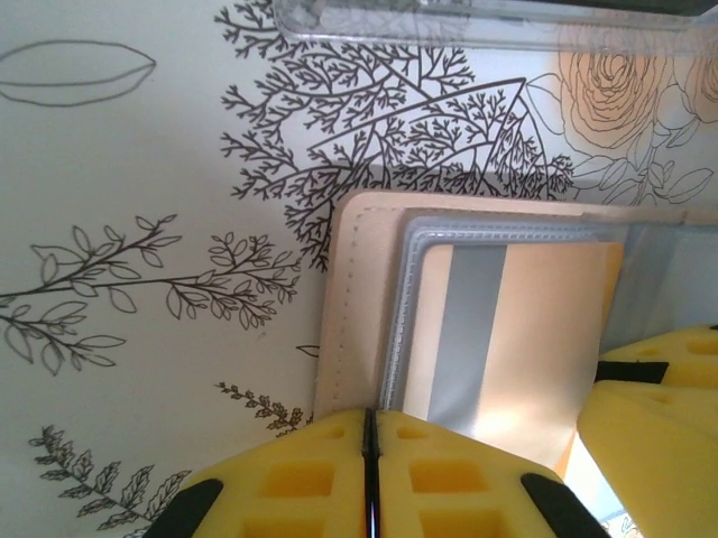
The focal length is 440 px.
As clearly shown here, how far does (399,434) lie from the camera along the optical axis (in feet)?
0.259

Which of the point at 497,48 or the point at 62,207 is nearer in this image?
the point at 62,207

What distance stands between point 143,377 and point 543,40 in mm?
103

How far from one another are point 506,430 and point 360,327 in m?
0.047

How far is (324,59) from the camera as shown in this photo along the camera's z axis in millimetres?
74

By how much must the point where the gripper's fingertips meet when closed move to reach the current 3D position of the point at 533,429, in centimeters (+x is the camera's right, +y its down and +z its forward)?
(4.0, 0.5, 1.3)

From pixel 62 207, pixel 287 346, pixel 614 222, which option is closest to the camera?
pixel 62 207

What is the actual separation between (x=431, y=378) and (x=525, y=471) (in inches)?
1.14

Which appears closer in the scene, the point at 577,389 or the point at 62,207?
the point at 62,207

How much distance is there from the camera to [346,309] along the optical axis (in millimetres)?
83

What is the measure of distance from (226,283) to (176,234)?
1.2 centimetres

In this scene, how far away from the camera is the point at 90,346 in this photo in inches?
2.77

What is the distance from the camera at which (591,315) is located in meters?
0.104

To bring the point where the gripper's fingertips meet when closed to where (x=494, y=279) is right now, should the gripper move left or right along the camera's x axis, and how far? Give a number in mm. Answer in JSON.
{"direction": "right", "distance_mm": 25}

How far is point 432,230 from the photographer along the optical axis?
3.22 inches

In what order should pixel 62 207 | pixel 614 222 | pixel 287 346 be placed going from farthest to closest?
pixel 614 222
pixel 287 346
pixel 62 207

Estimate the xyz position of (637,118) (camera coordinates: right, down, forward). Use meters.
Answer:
(0.070, -0.038, 0.110)

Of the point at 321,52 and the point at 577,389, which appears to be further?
the point at 577,389

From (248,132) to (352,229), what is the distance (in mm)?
24

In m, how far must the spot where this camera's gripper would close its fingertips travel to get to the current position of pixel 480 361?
0.028

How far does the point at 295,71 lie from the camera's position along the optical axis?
0.072 metres

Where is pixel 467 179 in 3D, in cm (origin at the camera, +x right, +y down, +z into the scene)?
(2.2, -1.9, 9.3)

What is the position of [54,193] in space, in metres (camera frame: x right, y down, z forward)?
(-0.045, -0.011, 0.063)

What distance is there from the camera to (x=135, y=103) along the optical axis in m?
0.064

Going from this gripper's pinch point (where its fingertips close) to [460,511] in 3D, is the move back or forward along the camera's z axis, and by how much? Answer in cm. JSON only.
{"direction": "back", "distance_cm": 3.6}

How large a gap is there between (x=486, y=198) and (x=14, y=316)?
84mm

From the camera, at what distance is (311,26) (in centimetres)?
7.1
